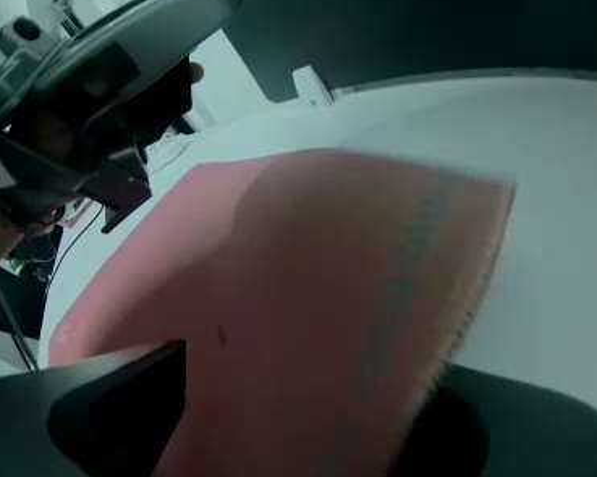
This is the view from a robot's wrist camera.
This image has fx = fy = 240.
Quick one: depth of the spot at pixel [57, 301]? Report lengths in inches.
13.8
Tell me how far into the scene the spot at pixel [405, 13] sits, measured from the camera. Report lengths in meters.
0.180
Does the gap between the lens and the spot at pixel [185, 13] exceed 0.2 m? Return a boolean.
False
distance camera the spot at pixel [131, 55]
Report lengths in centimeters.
8.9
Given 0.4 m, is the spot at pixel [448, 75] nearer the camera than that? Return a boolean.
True
